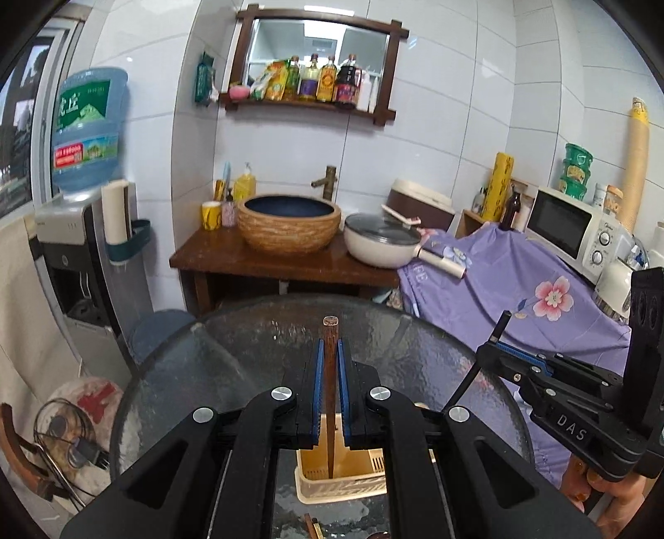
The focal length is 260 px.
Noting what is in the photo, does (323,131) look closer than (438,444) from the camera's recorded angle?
No

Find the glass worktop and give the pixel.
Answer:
(257, 353)

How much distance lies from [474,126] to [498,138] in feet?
0.574

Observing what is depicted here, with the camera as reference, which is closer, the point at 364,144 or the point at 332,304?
the point at 332,304

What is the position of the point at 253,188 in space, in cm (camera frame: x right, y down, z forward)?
(-34.8, -40.3, 104.7)

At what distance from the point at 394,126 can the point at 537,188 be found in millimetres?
720

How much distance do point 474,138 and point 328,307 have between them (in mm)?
1158

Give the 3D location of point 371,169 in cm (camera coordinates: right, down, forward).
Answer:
(18.5, -50.6, 109.3)

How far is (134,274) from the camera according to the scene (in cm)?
72.8

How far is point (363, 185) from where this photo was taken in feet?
3.705

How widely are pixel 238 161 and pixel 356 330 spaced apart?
91.9 cm

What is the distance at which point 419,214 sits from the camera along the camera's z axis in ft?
3.150

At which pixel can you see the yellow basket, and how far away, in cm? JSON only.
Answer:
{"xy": [345, 483], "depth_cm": 18.1}

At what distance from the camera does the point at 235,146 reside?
98.1cm

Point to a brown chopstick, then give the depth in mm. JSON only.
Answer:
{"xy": [330, 373], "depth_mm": 114}

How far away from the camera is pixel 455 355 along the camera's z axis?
0.541m

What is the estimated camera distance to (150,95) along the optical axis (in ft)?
1.632

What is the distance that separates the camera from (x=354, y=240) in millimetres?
845

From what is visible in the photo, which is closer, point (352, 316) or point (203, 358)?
point (203, 358)

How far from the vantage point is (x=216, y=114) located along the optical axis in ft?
2.835
